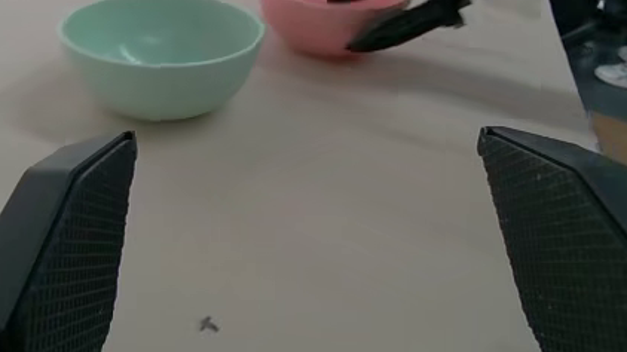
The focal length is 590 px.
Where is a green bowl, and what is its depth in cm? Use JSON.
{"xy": [187, 51], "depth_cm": 46.0}
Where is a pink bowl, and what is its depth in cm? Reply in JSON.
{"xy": [336, 24], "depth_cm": 46.1}
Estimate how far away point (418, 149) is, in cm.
38.3
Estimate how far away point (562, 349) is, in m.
0.077
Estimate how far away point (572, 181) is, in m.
0.076
